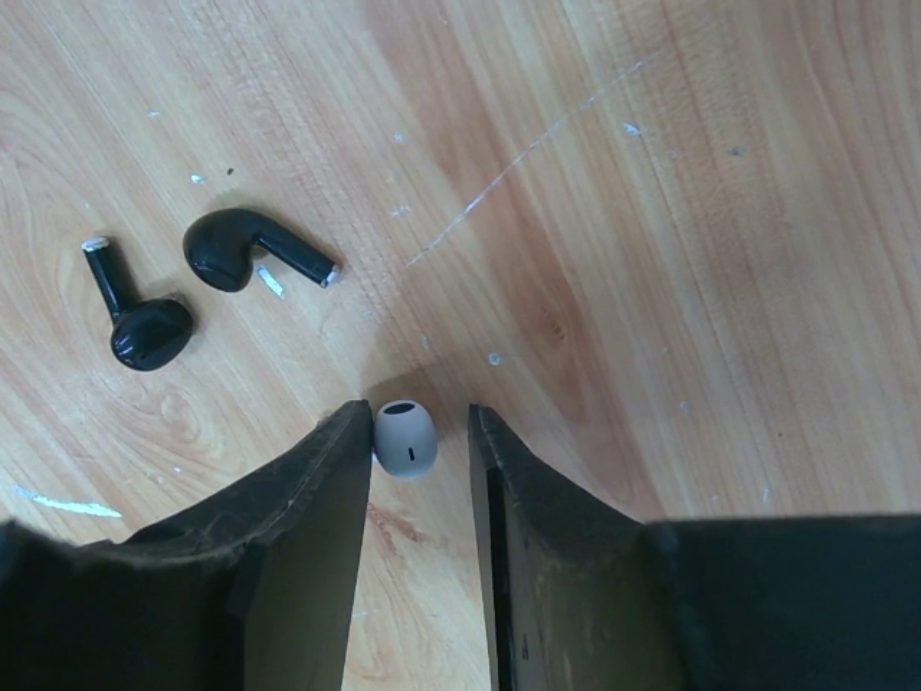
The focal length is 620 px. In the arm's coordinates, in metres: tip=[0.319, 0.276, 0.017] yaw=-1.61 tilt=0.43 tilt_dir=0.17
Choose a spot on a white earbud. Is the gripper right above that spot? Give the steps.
White earbud: pixel (405, 431)
Where the gripper would land: (422, 416)
Error right in the image ≈ -0.003 m
Error up in the image ≈ -0.001 m
Image right, in the arm's axes = (cos(yaw), sin(yaw)) = (cos(-1.61), sin(-1.61)) = (-0.039, -0.999)
Image up, in the arm's axes = (-sin(yaw), cos(yaw)) = (0.999, -0.039)
Move = error right × image right + error up × image up = -0.003 × (-0.039, -0.999) + (-0.001) × (0.999, -0.039) = (-0.001, 0.003) m
Goal = tip + move = (0.319, 0.276) + (-0.001, 0.003) = (0.318, 0.279) m
Length of the move = √((-0.001)² + 0.003²) = 0.003 m
Lined up (within 0.02 m)? 0.003 < 0.02, so yes
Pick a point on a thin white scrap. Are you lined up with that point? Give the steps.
Thin white scrap: pixel (95, 510)
Where the gripper would land: (422, 416)
Error right in the image ≈ -0.102 m
Error up in the image ≈ -0.044 m
Image right, in the arm's axes = (cos(yaw), sin(yaw)) = (cos(-1.61), sin(-1.61)) = (-0.039, -0.999)
Image up, in the arm's axes = (-sin(yaw), cos(yaw)) = (0.999, -0.039)
Move = error right × image right + error up × image up = -0.102 × (-0.039, -0.999) + (-0.044) × (0.999, -0.039) = (-0.040, 0.104) m
Goal = tip + move = (0.319, 0.276) + (-0.040, 0.104) = (0.279, 0.380) m
Length of the move = √((-0.040)² + 0.104²) = 0.111 m
Lined up (within 0.02 m)? 0.111 ≥ 0.02, so no
